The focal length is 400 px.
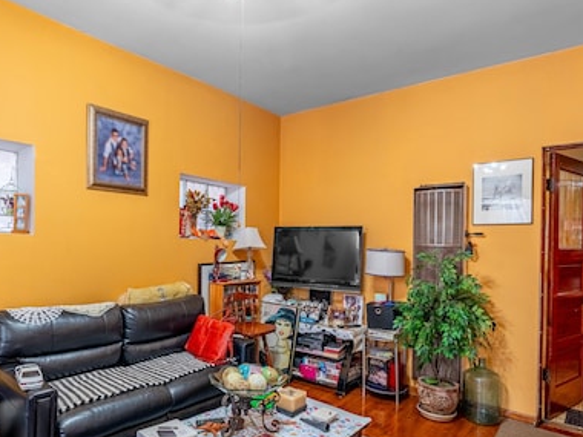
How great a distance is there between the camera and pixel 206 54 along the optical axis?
329cm

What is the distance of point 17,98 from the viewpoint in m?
2.50

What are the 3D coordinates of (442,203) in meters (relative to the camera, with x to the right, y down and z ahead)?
(1.31, -0.11, 3.73)

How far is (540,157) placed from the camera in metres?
3.42

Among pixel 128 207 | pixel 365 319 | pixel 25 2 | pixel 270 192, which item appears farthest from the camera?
pixel 270 192

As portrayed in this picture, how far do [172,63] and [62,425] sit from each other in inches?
113

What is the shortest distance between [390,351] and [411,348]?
185 millimetres

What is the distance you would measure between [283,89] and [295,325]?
234cm

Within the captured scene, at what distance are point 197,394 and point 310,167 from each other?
9.28ft

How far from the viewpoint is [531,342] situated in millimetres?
3356

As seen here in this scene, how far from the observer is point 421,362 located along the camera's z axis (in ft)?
11.4

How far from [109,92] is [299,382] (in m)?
3.13

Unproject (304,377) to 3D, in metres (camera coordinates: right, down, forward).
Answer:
(0.10, 1.58, 3.84)

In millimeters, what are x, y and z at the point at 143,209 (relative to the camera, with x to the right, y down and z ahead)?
(-1286, -69, 3292)

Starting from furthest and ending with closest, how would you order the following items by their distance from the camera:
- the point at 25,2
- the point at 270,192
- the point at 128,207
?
1. the point at 270,192
2. the point at 128,207
3. the point at 25,2

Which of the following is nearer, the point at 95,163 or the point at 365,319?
the point at 95,163

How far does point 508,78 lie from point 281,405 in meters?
3.16

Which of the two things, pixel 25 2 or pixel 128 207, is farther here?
pixel 128 207

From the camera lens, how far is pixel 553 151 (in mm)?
3393

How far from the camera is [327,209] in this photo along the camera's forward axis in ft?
14.5

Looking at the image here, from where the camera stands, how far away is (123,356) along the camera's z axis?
2719mm

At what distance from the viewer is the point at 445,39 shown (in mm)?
3147

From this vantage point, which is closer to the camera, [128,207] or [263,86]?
[128,207]
